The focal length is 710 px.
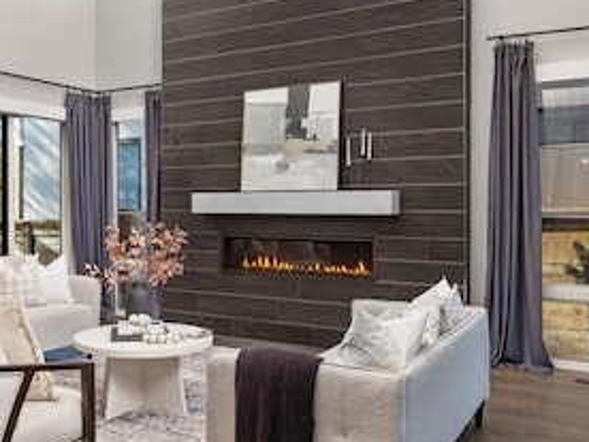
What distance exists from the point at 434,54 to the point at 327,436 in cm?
388

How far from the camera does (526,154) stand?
5.51 metres

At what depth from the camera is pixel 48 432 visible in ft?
8.52

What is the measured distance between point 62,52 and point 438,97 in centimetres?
389

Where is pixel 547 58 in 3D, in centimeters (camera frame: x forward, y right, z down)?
(558, 185, -121)

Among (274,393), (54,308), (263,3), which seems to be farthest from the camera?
(263,3)

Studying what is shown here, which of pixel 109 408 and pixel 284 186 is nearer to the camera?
pixel 109 408

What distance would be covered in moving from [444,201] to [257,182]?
5.27 ft

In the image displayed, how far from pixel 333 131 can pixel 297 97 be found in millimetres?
467

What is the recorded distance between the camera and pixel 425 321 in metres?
2.99

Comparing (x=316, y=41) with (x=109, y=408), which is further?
(x=316, y=41)

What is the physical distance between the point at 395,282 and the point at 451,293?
7.45 ft

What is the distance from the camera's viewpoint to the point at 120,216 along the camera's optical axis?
7.64 m

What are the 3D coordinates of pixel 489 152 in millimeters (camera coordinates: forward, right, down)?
(5627, 1452, -519)

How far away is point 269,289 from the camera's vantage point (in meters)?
6.29

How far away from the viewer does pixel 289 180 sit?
6145 mm

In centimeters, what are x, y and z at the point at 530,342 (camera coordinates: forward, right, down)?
(551, 171, 90)

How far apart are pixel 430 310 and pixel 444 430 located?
0.50 metres

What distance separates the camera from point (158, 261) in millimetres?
4592

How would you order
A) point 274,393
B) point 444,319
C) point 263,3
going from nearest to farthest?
point 274,393 → point 444,319 → point 263,3

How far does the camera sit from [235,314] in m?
6.44

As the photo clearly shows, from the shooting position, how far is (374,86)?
5.93m

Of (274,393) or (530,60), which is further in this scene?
(530,60)
